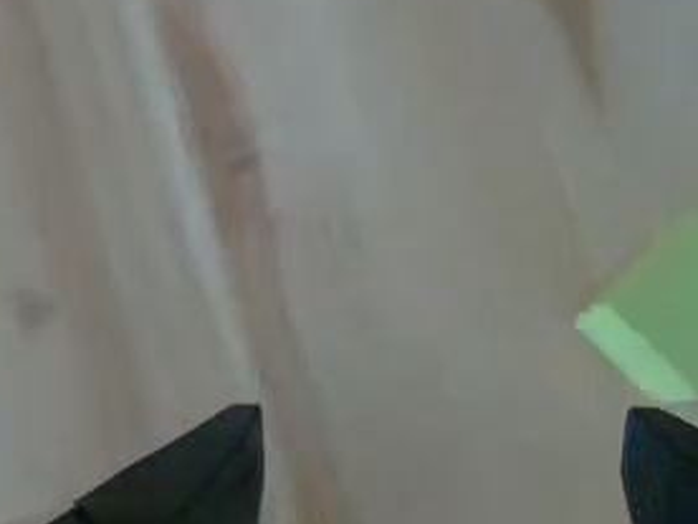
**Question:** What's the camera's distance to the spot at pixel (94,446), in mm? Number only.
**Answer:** 203

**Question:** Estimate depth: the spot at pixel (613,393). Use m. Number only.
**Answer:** 0.20

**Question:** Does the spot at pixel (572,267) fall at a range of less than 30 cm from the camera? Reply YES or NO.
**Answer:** YES

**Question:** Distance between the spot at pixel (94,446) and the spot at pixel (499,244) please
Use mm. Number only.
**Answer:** 113

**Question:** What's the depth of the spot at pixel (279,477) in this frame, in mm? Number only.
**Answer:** 200

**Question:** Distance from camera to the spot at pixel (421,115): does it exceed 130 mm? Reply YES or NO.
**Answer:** YES

